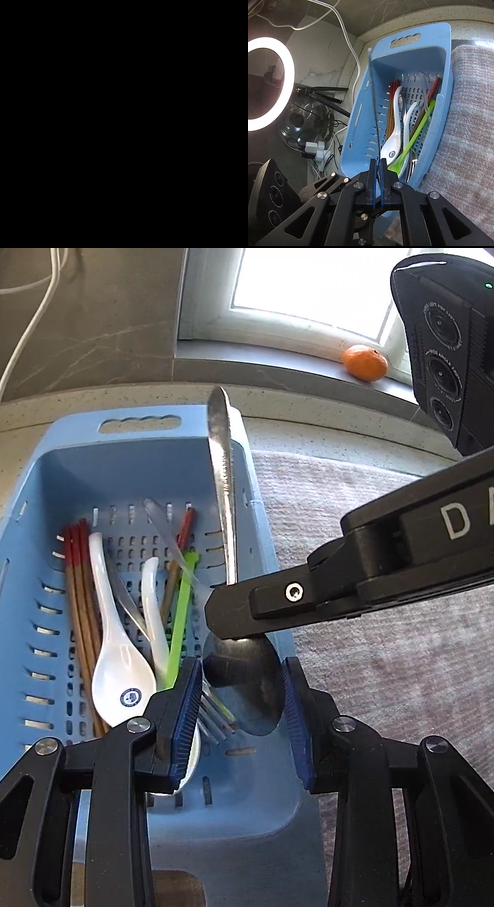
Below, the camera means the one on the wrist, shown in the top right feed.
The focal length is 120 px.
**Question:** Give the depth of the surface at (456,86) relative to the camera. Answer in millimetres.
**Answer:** 136

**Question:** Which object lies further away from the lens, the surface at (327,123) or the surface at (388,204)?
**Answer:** surface at (327,123)

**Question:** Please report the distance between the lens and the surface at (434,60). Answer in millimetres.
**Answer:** 149

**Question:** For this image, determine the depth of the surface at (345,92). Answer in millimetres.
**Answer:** 466

